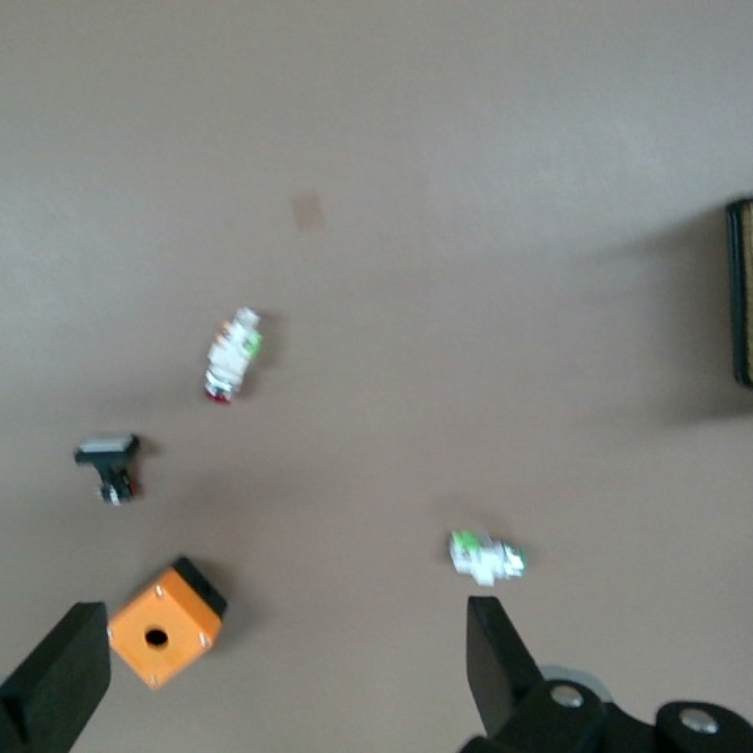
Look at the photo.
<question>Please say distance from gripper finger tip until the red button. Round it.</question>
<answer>approx. 37 cm</answer>
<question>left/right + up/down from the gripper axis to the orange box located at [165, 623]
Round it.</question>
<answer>13 cm to the left, 18 cm down</answer>
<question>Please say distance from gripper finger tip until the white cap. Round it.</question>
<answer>approx. 38 cm</answer>
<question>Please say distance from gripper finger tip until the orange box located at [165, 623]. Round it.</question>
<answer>approx. 42 cm</answer>
